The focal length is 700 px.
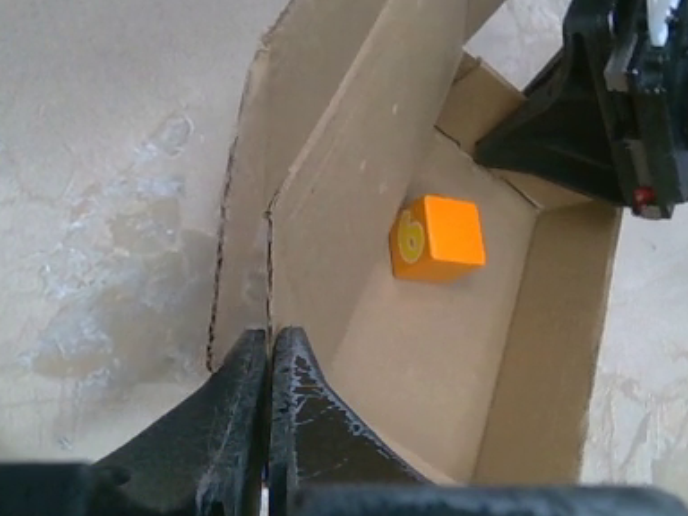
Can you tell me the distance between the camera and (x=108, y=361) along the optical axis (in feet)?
0.80

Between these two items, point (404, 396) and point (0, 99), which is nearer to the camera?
point (0, 99)

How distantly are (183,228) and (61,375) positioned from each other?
71 mm

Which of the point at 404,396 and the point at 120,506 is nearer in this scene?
the point at 120,506

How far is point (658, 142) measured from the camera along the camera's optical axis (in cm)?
25.2

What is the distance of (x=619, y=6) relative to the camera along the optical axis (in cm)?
23.9

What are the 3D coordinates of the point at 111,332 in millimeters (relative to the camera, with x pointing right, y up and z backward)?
(-83, -26, -246)

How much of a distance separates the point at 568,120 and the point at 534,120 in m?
0.01

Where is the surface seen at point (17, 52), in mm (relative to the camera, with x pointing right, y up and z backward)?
(-123, 77, -251)

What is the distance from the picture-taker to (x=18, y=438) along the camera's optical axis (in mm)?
222

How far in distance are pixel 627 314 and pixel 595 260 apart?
9.0 centimetres

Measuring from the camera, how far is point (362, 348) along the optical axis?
290 millimetres

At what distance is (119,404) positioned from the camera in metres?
0.24

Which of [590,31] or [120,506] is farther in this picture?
[590,31]

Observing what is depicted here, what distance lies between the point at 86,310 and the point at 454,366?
0.518ft

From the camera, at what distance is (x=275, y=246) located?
5.94 inches

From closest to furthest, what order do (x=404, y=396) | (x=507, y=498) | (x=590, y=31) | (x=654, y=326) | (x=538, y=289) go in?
1. (x=507, y=498)
2. (x=590, y=31)
3. (x=404, y=396)
4. (x=538, y=289)
5. (x=654, y=326)

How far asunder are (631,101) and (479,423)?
14.8 cm

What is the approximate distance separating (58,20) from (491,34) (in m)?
0.24

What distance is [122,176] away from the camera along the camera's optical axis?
26.2 cm

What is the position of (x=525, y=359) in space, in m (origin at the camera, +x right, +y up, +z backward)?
(0.081, -0.045, -0.317)

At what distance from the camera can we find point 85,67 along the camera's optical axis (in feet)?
0.87

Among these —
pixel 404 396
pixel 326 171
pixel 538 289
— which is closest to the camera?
pixel 326 171
